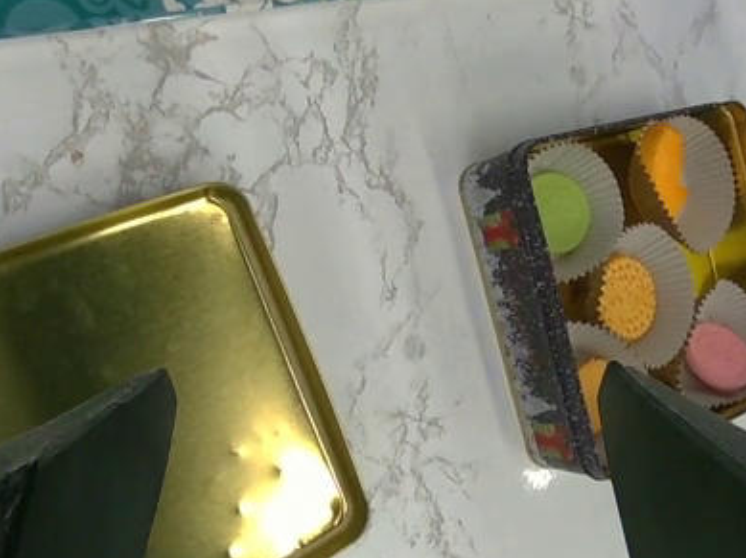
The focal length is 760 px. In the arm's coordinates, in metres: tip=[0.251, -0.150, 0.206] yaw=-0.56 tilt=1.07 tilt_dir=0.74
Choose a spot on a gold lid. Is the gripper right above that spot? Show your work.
Gold lid: pixel (54, 346)
Where the gripper would land: (186, 386)
Offset right in the image ≈ -0.054 m
Offset up in the image ≈ 0.016 m
Image right, in the arm's axes = (cos(yaw), sin(yaw)) = (cos(-0.56), sin(-0.56)) = (0.847, -0.531)
Image up, in the arm's axes = (-sin(yaw), cos(yaw)) = (0.531, 0.847)
Move = offset right * image right + offset up * image up = -0.054 * (0.847, -0.531) + 0.016 * (0.531, 0.847) = (-0.037, 0.042) m
Goal = tip + move = (0.251, -0.150) + (-0.037, 0.042) = (0.214, -0.108) m
Distance to move = sqrt((-0.037)^2 + 0.042^2) = 0.056 m
Lined up (within 0.02 m)? 0.056 >= 0.02, so no
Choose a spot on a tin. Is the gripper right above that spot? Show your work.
Tin: pixel (505, 288)
Where the gripper would land: (186, 386)
Offset right in the image ≈ 0.156 m
Offset up in the image ≈ 0.049 m
Image right, in the arm's axes = (cos(yaw), sin(yaw)) = (cos(-0.56), sin(-0.56)) = (0.847, -0.531)
Image up, in the arm's axes = (-sin(yaw), cos(yaw)) = (0.531, 0.847)
Move = offset right * image right + offset up * image up = 0.156 * (0.847, -0.531) + 0.049 * (0.531, 0.847) = (0.158, -0.041) m
Goal = tip + move = (0.251, -0.150) + (0.158, -0.041) = (0.409, -0.191) m
Distance to move = sqrt(0.158^2 + (-0.041)^2) = 0.163 m
Lined up (within 0.02 m)? 0.163 >= 0.02, so no
